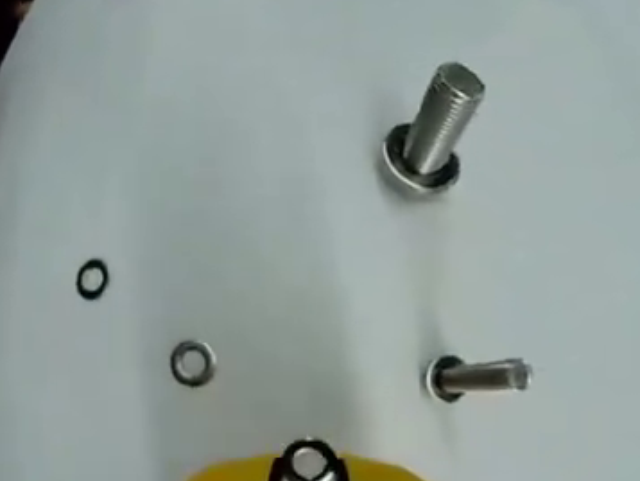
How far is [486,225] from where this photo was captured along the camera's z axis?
170 mm

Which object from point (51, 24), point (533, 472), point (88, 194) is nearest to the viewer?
point (533, 472)

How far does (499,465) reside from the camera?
12.9 cm

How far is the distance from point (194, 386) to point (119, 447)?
0.145 feet

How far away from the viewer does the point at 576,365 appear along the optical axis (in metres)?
0.147

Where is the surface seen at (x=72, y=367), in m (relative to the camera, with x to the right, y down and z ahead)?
(-0.108, 0.052, 0.135)

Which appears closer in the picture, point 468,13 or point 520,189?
point 520,189

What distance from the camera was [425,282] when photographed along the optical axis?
6.20 inches

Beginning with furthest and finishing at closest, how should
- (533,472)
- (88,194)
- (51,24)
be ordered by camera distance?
1. (51,24)
2. (88,194)
3. (533,472)

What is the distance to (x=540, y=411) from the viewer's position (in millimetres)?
138

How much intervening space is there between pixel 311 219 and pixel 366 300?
42 mm

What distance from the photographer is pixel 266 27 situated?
0.215 m

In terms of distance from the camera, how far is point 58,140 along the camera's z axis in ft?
0.587

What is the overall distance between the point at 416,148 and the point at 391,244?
4.3 centimetres

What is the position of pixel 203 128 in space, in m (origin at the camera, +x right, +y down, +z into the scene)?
(-0.058, -0.058, 0.182)

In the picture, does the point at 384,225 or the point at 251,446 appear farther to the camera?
the point at 384,225

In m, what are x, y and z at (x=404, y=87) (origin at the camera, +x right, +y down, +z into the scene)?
(0.048, -0.087, 0.200)

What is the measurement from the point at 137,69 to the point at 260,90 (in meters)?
0.084

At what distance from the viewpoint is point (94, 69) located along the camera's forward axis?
7.92 inches

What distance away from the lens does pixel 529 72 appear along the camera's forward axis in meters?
0.220

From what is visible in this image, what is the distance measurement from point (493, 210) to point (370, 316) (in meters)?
0.083

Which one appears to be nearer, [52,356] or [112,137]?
[52,356]

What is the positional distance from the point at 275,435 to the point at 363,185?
0.372ft
